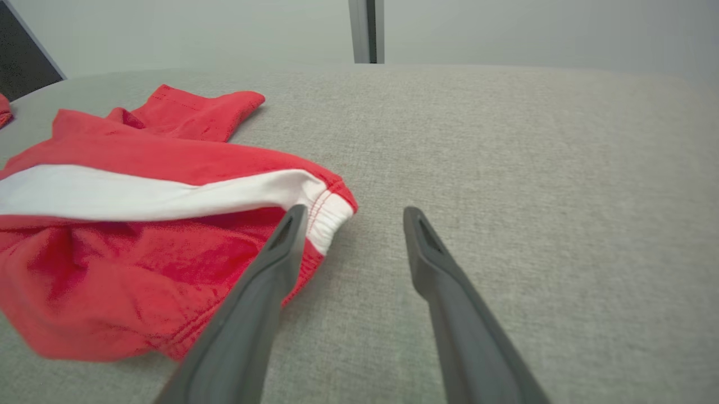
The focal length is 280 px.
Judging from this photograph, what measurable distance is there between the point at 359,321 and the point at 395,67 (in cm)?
30.4

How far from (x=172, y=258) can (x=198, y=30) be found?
2.465 ft

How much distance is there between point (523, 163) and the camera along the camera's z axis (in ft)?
0.593

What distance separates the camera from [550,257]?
0.441 ft

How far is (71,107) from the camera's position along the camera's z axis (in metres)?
0.341

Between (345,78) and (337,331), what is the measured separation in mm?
267

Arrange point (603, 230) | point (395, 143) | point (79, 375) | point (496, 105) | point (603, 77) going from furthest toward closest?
point (603, 77), point (496, 105), point (395, 143), point (603, 230), point (79, 375)

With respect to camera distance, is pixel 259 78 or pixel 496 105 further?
pixel 259 78

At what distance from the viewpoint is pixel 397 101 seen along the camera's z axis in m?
0.252

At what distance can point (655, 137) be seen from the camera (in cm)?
19.4

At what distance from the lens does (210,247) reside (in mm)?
128

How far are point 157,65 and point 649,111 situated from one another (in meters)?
1.010

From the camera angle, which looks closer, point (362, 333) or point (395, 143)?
point (362, 333)

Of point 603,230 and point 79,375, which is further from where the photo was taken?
point 603,230

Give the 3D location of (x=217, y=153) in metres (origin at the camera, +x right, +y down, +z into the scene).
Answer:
(-0.077, -0.025, 0.151)

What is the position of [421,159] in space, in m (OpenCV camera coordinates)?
(0.043, -0.027, 0.190)

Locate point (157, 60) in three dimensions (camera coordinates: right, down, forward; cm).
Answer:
(-55.4, -38.0, 73.9)

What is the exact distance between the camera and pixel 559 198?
0.159 m

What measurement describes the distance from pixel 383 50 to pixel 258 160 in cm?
57.0

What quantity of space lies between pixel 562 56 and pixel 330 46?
0.481m

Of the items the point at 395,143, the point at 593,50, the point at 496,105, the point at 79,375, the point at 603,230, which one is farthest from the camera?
the point at 593,50

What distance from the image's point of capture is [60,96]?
0.394 meters

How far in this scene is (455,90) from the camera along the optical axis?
0.865 feet
